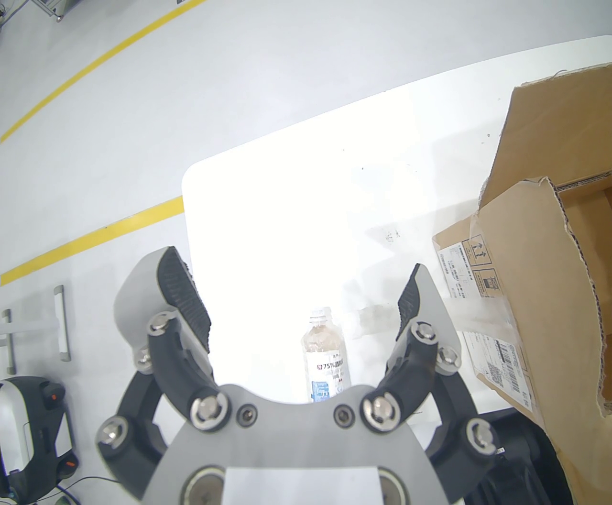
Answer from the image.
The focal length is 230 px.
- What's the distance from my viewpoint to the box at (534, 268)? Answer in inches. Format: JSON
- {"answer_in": 5.8}
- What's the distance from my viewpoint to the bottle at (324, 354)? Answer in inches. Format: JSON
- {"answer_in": 13.9}
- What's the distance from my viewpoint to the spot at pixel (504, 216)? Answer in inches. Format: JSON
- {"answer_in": 6.3}
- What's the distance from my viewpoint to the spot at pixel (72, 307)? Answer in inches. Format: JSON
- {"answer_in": 52.5}
